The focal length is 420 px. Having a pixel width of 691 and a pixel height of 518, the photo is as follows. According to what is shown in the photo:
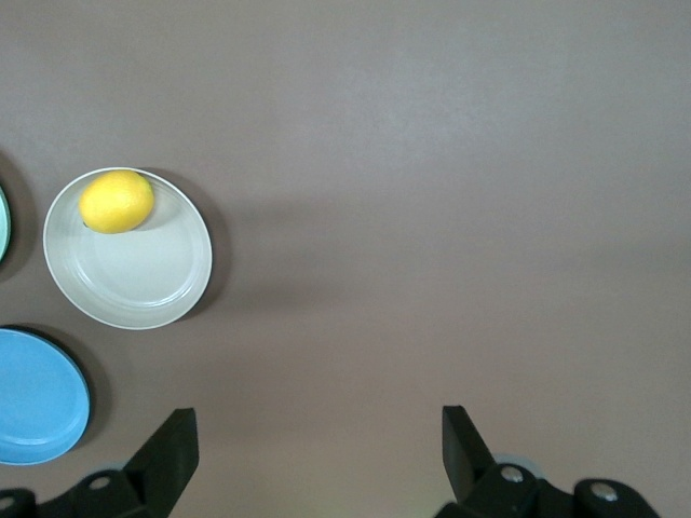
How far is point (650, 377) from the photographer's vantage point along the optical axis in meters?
0.578

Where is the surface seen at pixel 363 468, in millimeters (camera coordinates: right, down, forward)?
(23, 305, 608)

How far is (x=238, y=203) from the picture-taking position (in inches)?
20.11

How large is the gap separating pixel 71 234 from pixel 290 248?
26.5 cm

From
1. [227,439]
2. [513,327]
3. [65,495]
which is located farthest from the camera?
[227,439]

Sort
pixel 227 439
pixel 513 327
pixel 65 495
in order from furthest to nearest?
pixel 227 439 → pixel 513 327 → pixel 65 495

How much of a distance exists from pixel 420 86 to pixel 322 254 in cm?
23.0

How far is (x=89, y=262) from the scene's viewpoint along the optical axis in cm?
51.3

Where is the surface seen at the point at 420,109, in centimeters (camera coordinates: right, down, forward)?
(8.5, -17.7, 48.7)

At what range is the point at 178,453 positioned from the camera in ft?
0.436

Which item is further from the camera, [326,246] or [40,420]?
[40,420]

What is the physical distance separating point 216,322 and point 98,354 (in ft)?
0.555

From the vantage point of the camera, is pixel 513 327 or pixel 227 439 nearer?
pixel 513 327

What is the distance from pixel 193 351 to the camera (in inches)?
21.98

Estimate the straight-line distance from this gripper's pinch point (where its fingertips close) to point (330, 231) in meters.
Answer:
0.370

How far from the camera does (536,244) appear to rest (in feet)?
1.733

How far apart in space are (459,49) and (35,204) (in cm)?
53.9

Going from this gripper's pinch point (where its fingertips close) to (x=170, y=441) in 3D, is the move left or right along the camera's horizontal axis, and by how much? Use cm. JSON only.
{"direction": "left", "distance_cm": 4.3}

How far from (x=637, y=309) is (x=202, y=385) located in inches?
23.49

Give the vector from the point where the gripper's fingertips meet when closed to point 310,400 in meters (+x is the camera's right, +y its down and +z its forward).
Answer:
(-0.041, 0.135, 0.415)

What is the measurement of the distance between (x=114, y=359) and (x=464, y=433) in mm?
563

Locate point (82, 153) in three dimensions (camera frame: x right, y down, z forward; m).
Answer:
(-0.316, -0.127, 0.493)

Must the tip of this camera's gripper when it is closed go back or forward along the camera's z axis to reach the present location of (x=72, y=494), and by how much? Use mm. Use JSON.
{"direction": "back", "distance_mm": 64}

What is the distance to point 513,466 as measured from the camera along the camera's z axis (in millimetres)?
107

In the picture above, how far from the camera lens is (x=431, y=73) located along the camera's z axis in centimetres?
47.7

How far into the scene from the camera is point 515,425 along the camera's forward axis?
23.38 inches

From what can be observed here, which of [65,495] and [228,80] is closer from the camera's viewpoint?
[65,495]
